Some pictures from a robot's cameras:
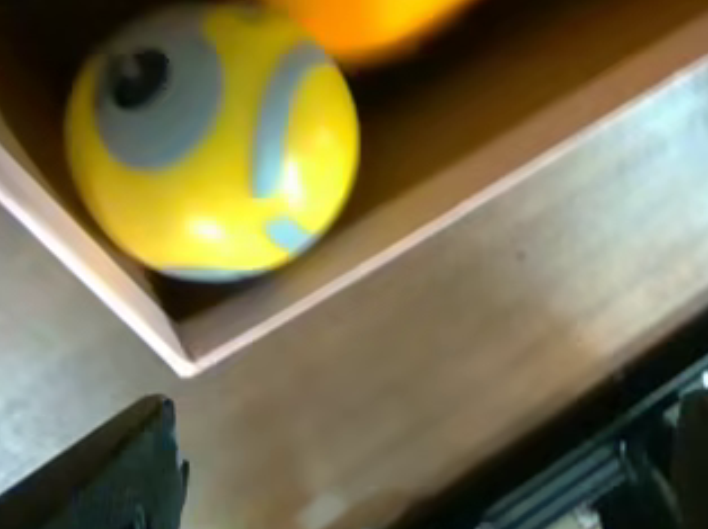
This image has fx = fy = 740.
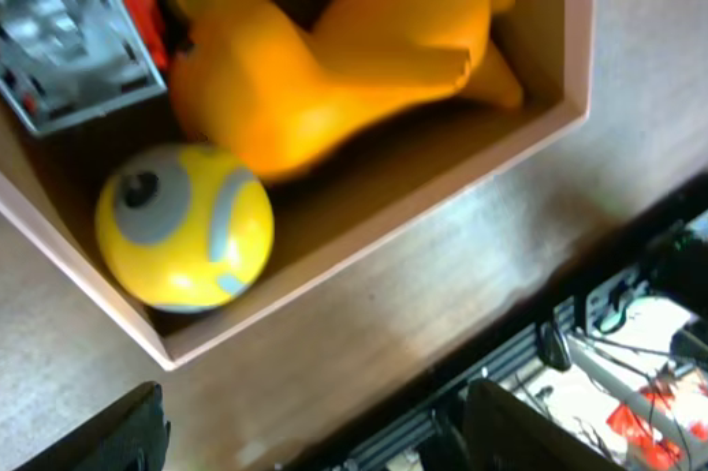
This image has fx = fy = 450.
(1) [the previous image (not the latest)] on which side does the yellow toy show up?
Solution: left
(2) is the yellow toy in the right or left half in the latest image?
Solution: left
